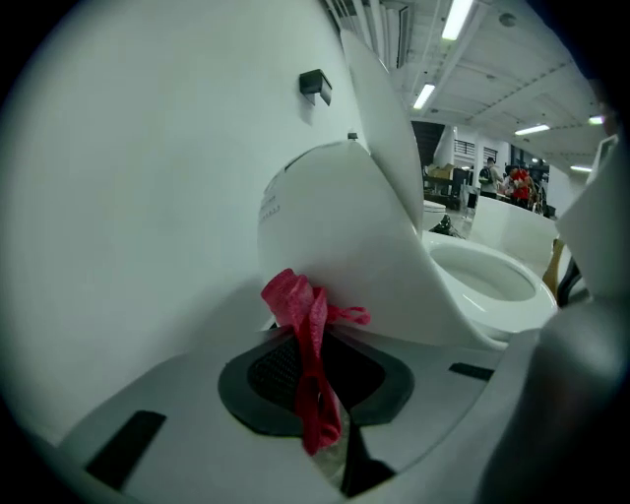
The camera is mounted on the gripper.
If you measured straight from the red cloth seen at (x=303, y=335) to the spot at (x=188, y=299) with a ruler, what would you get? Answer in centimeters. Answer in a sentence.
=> The distance separating the red cloth seen at (x=303, y=335) and the spot at (x=188, y=299) is roughly 28.6 cm.
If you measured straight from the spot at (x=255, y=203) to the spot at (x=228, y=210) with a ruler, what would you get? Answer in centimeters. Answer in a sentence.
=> The distance separating the spot at (x=255, y=203) and the spot at (x=228, y=210) is roughly 9.2 cm.
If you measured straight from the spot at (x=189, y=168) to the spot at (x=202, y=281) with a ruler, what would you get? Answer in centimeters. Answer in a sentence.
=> The distance separating the spot at (x=189, y=168) and the spot at (x=202, y=281) is roughly 22.4 cm.
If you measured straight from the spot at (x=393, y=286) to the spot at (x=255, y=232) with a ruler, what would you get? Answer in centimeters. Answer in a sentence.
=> The distance separating the spot at (x=393, y=286) and the spot at (x=255, y=232) is roughly 37.9 cm.
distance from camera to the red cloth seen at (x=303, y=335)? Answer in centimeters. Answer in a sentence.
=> The camera sees the red cloth seen at (x=303, y=335) at a depth of 9.1 cm.
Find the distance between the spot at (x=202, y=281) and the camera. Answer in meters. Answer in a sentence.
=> In this image, the depth of the spot at (x=202, y=281) is roughly 0.269 m.
